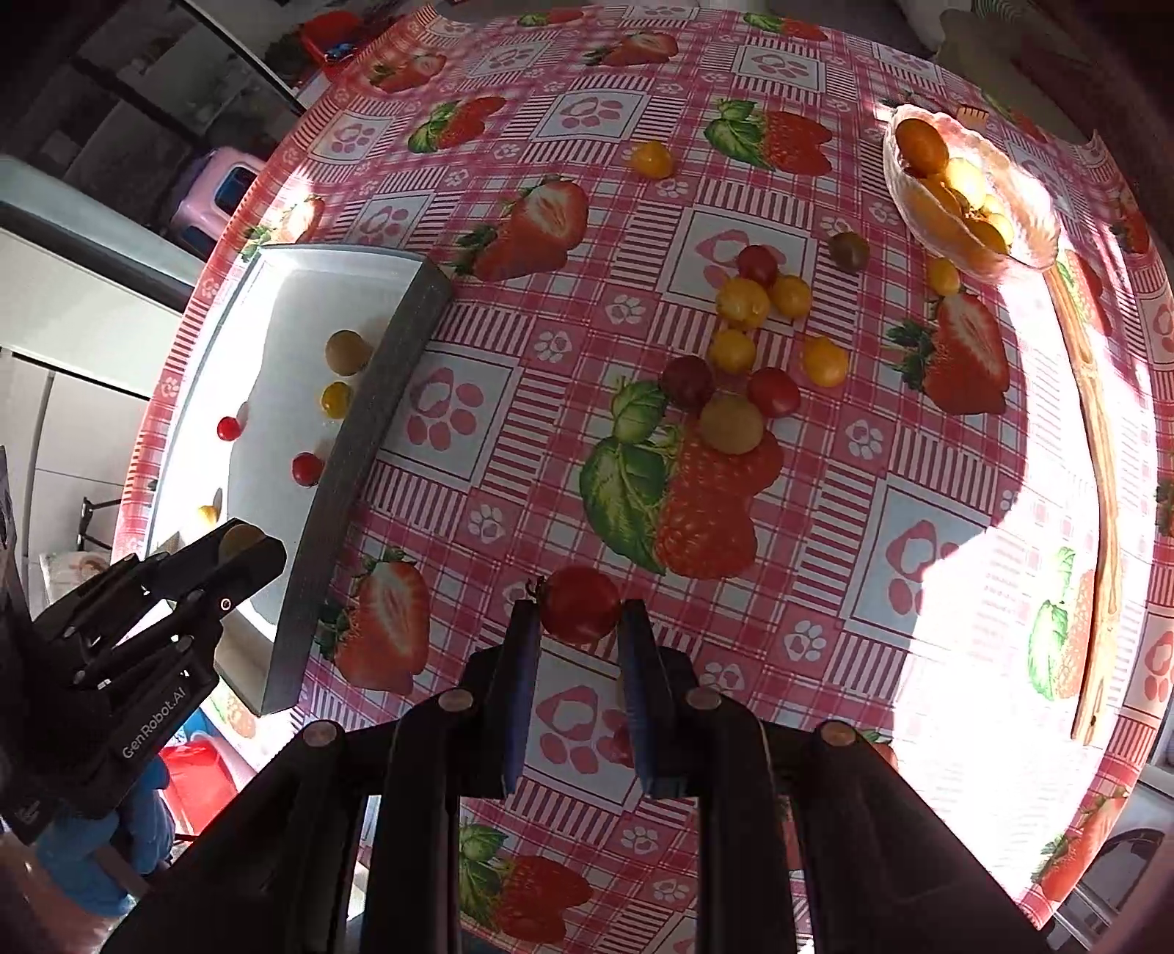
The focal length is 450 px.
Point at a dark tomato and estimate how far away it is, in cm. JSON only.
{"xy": [580, 601], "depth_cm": 11.9}
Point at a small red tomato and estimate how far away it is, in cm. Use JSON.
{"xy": [772, 392], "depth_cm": 17.3}
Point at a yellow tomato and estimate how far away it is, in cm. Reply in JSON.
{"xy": [743, 303], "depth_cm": 17.7}
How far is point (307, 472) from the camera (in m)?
0.232
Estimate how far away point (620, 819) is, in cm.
18.0
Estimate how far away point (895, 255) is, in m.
0.177
